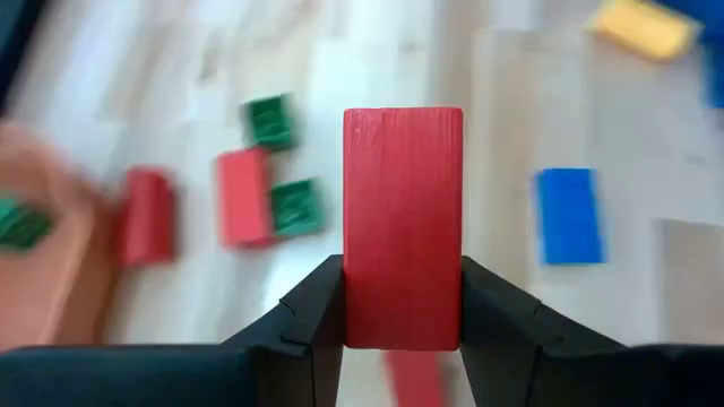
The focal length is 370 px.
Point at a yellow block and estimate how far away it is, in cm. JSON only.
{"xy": [657, 32], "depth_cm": 27.2}
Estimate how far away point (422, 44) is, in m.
0.295
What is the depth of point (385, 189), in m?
0.086
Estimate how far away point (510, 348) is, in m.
0.067
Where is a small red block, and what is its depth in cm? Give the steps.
Pixel: (147, 242)
Edges: (147, 167), (147, 263)
Size in the image = 263 − 167 = 96 px
Real size ≈ 6.3 cm
Distance = focal length × real size / size in the image = 370 × 6.3 / 96 = 24.3 cm
